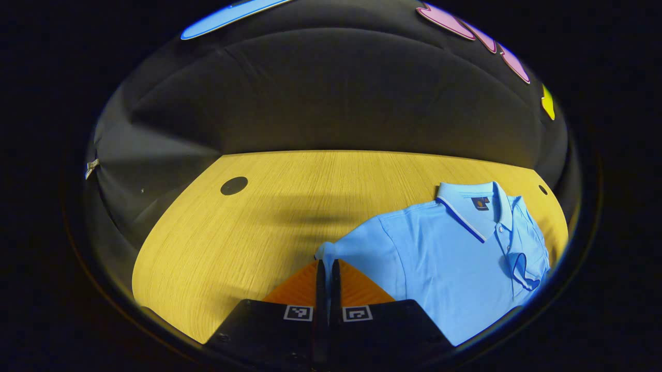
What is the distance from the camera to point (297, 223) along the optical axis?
191mm

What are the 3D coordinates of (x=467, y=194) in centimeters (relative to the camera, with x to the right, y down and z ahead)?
(22.7, 0.8, 20.4)

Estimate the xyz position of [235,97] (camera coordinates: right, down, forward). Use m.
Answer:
(-0.163, -0.180, 0.207)

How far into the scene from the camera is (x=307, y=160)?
301 millimetres

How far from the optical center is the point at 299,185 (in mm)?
245

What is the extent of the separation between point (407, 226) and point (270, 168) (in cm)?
24.6

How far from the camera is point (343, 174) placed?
263 millimetres

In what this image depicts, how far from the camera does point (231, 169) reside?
0.956 ft

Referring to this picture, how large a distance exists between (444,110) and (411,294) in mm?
316

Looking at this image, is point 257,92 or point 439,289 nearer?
point 439,289

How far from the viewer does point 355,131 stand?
0.274 m

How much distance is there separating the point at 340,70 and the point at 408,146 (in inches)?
8.23

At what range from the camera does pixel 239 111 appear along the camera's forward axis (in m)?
0.235

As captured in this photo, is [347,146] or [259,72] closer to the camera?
[259,72]

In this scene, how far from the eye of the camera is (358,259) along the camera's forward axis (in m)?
0.148

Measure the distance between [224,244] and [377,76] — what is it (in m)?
0.324

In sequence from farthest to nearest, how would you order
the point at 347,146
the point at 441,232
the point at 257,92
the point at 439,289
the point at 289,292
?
1. the point at 347,146
2. the point at 257,92
3. the point at 441,232
4. the point at 439,289
5. the point at 289,292

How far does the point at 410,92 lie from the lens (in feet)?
0.623

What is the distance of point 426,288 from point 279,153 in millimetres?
354

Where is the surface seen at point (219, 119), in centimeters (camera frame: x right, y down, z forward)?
(-21.5, -15.6, 24.1)

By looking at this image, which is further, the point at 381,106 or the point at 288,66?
the point at 381,106

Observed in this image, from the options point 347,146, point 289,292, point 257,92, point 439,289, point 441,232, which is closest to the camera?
point 289,292

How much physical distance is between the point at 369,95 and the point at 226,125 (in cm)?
26.9
